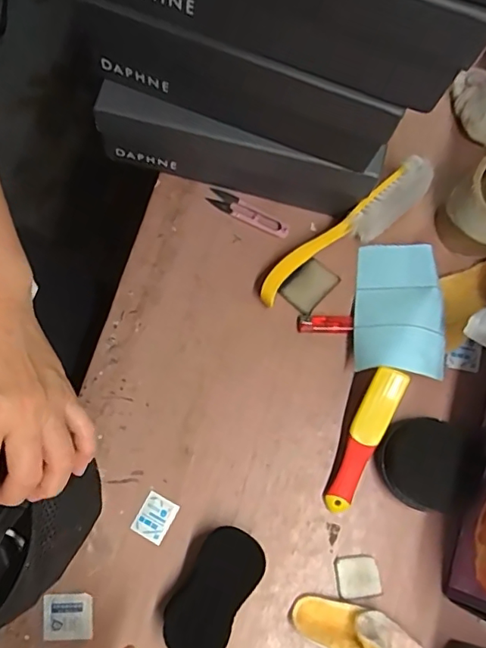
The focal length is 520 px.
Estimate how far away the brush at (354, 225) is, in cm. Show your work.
Opposite edges: (261, 301), (432, 166)
True size across the line of sight ≈ 24.2 cm
Size in pixels = √((432 − 261)² + (301 − 166)²) = 218 px
Depth = focal length × true size / size in pixels = 520 × 24.2 / 218 = 57.7 cm
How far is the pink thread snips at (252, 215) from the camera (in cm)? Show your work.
Opposite edges: (209, 190), (286, 236)
True size across the line of sight ≈ 10.5 cm
Size in pixels = √((286 − 209)² + (236 − 190)²) = 90 px
Depth = focal length × true size / size in pixels = 520 × 10.5 / 90 = 60.7 cm
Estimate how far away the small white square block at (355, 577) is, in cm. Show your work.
Opposite edges: (335, 577), (380, 577)
True size across the line of sight ≈ 4.6 cm
Size in pixels = 380 − 335 = 45 px
Depth = focal length × true size / size in pixels = 520 × 4.6 / 45 = 53.2 cm
